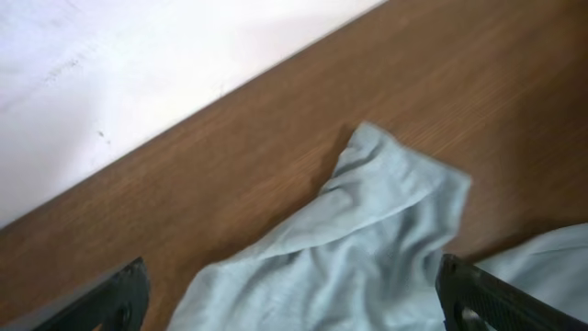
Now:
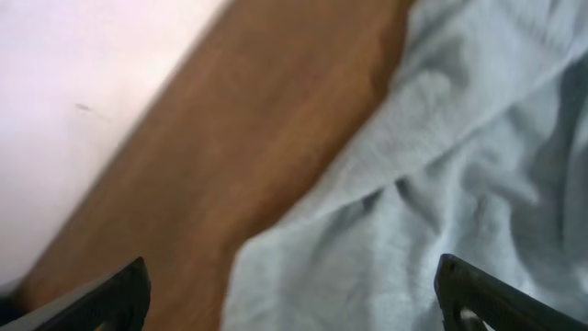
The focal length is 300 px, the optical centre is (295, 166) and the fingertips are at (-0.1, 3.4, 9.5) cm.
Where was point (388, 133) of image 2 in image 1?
[313, 219]
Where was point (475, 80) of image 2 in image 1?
[363, 203]
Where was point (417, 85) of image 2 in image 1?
[335, 195]
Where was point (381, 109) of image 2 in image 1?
[313, 203]
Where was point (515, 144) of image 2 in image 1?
[376, 242]
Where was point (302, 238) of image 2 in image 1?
[243, 271]
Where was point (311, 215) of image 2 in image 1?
[257, 257]
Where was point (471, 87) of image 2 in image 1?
[361, 207]
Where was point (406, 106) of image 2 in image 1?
[327, 205]
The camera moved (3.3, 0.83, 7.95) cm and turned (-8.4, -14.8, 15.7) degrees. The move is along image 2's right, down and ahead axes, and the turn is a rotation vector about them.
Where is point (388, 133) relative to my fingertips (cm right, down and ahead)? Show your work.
Same point in image 1: (313, 219)
Lens distortion: small
Corrected for the turn = (313, 219) rotated by (8.4, 14.8, -15.7) degrees = (401, 158)
Parallax in y = 158 − 133 = 25 px
Pixels from centre = 158 − 166 = -8 px
Depth = (focal length × move down − pixels from centre × move ahead) ÷ parallax = (300 × 0.83 − (-8) × 7.95) ÷ 25 = (249 − (-63.6)) ÷ 25 = 312.6 ÷ 25 = 12.5 cm
Right of the camera = (x − centre x) × depth ÷ focal length = (388 − 295) × 12.5 ÷ 300 = 3.9 cm
Down from the camera = (y − centre y) × depth ÷ focal length = (133 − 166) × 12.5 ÷ 300 = -1.4 cm
From the fingertips = (right, down, depth) − fingertips = (3.9, -1.4, 12.5) − (-0.1, 3.4, 9.5) = (4.0, -4.8, 3.0) cm
Would the fingertips close on that exact spot? no
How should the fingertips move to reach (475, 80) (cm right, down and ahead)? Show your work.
Same point in image 1: (363, 203)
Lens distortion: small
Corrected for the turn = (363, 203) rotated by (8.4, 14.8, -15.7) degrees = (453, 128)
Parallax in y = 128 − 80 = 48 px
Pixels from centre = 128 − 166 = -38 px
Depth = (focal length × move down − pixels from centre × move ahead) ÷ parallax = (300 × 0.83 − (-38) × 7.95) ÷ 48 = (249 − (-302.1)) ÷ 48 = 551.1 ÷ 48 = 11.5 cm
Right of the camera = (x − centre x) × depth ÷ focal length = (475 − 295) × 11.5 ÷ 300 = 6.9 cm
Down from the camera = (y − centre y) × depth ÷ focal length = (80 − 166) × 11.5 ÷ 300 = -3.3 cm
From the fingertips = (right, down, depth) − fingertips = (6.9, -3.3, 11.5) − (-0.1, 3.4, 9.5) = (7.0, -6.7, 2.0) cm
Would the fingertips close on that exact spot? no
